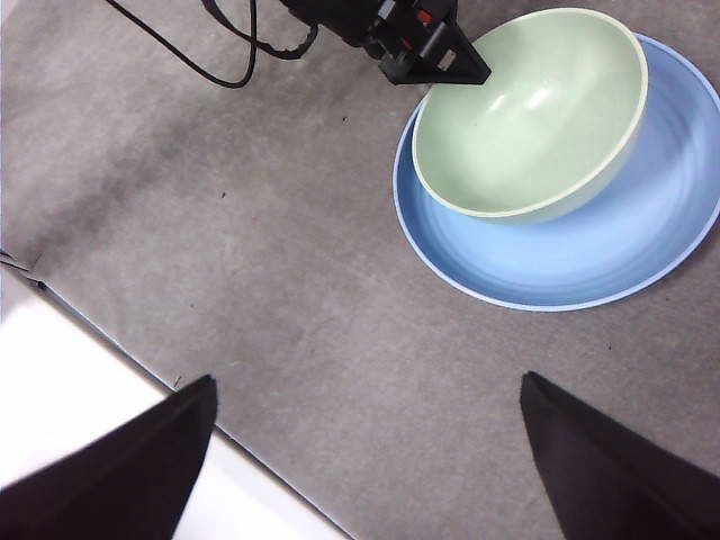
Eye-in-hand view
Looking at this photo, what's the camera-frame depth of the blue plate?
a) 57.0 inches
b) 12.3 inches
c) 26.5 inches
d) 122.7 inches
b
